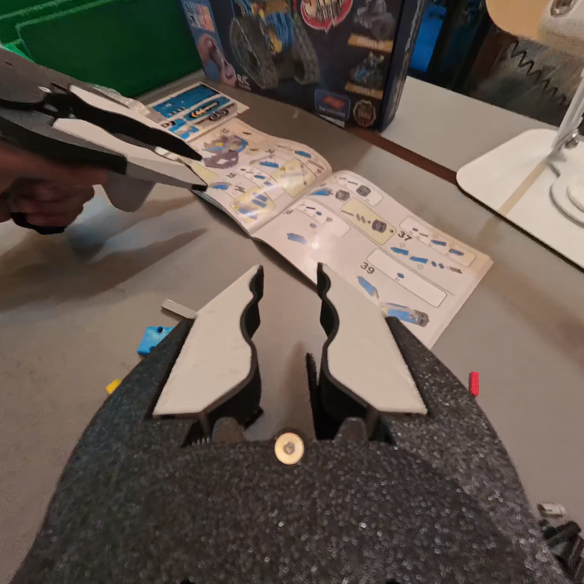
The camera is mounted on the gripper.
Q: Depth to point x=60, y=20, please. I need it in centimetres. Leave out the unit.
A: 29.5
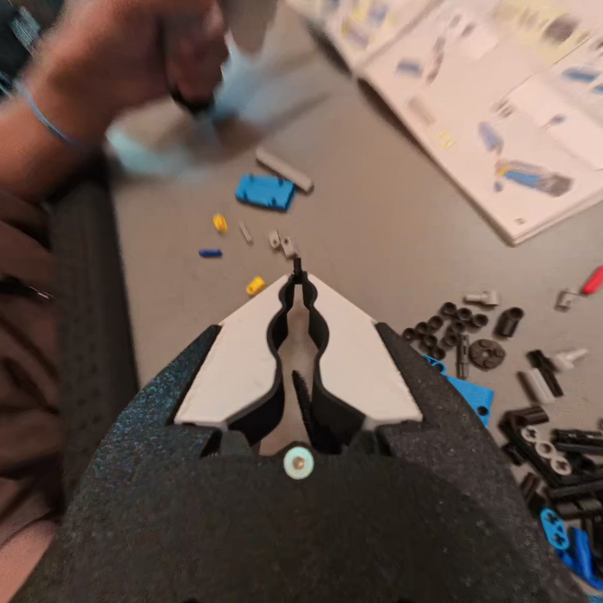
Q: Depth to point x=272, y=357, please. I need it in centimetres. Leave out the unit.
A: 8.1
